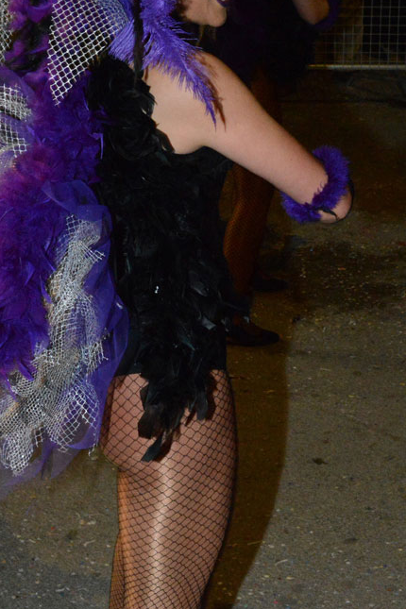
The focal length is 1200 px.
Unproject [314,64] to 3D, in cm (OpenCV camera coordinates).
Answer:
(82, -176, 874)

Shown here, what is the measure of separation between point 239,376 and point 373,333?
697 mm

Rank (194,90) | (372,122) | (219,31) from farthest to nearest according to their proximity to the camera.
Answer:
(372,122), (219,31), (194,90)

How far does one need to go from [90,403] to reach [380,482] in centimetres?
189

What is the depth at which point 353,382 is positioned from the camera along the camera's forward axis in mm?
4561

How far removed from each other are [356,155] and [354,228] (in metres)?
1.21

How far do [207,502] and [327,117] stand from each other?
20.1 feet

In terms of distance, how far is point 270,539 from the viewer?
3607 mm

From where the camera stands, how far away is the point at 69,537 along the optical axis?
3617mm

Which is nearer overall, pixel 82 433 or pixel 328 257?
pixel 82 433

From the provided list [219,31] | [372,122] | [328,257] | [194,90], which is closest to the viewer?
[194,90]

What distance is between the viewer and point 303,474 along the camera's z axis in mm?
3954

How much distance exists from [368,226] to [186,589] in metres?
4.12

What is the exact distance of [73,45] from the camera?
2115 millimetres

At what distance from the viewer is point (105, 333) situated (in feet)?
7.20

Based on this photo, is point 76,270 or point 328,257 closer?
point 76,270

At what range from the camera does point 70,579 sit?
3.42 metres

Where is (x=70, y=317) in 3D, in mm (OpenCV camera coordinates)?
(-240, 24, 2176)

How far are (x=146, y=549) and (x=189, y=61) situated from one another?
91 centimetres

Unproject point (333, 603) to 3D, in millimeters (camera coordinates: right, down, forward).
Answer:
(357, 816, 3307)

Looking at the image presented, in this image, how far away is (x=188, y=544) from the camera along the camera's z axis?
229cm

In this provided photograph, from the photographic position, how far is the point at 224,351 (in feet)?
7.70
